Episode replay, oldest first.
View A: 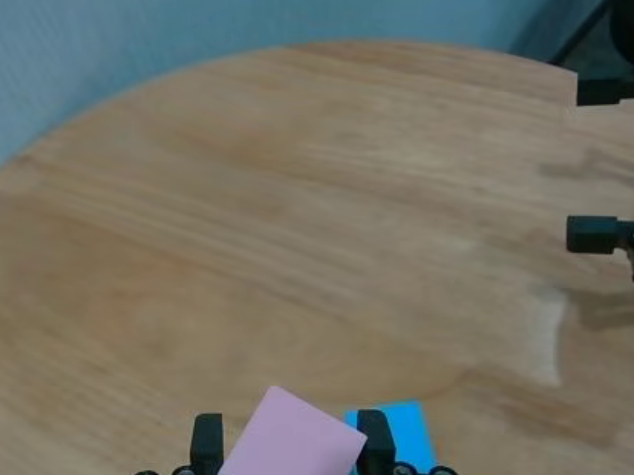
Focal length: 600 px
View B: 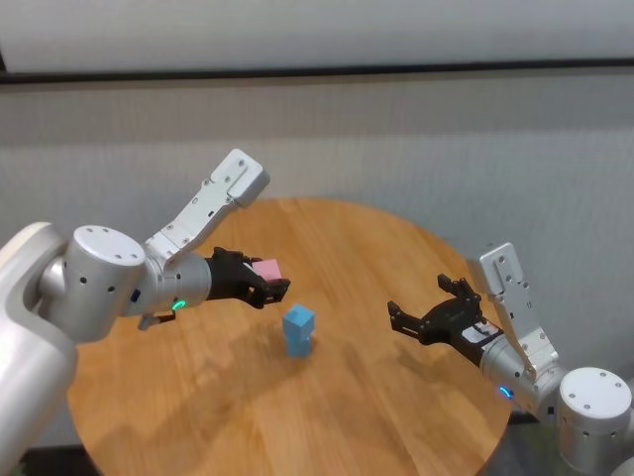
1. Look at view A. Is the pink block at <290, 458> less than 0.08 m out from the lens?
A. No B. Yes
A. No
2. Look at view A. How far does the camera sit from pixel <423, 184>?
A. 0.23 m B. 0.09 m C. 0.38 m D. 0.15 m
C. 0.38 m
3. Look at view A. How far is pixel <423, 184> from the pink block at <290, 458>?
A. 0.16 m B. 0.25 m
B. 0.25 m
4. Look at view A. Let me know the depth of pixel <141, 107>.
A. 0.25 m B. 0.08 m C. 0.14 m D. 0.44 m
D. 0.44 m
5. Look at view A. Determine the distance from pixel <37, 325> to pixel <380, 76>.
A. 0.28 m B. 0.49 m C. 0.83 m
A. 0.28 m
